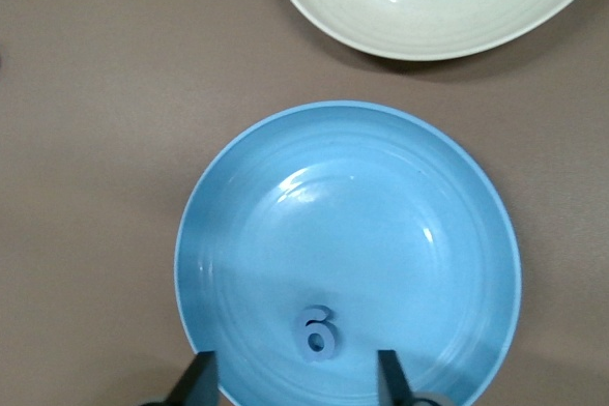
The small blue letter seen at 316,334 sits 0.098 m from the gripper's fingertips.
